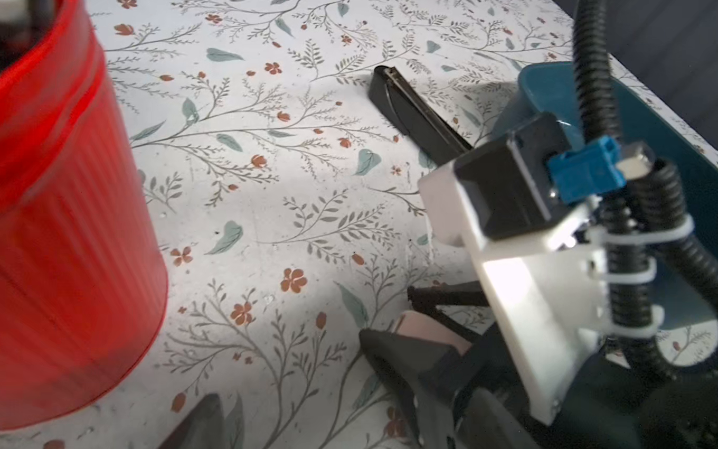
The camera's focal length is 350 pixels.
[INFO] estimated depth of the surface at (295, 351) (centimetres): 20.5
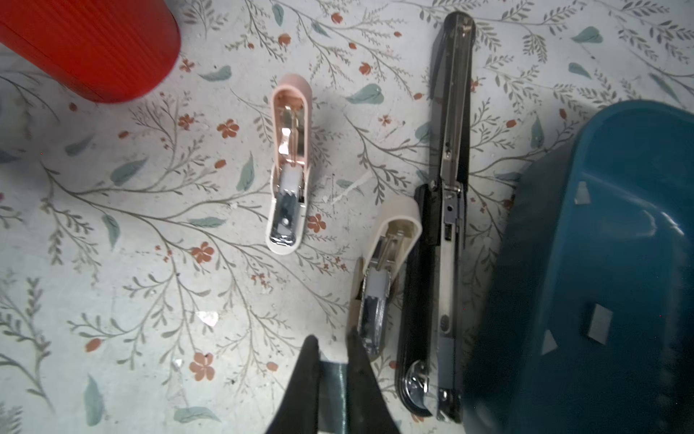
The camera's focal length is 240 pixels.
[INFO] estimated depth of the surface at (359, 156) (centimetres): 20.3
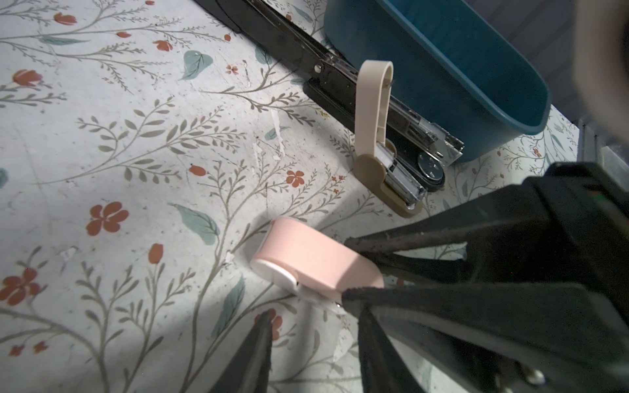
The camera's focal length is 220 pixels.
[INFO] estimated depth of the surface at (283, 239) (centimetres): 10.7
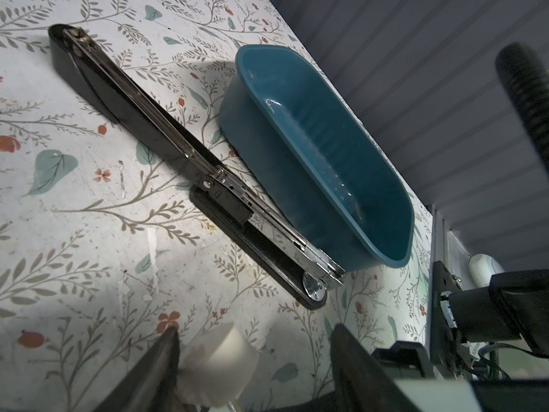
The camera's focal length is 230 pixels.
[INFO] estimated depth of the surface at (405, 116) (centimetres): 56.7
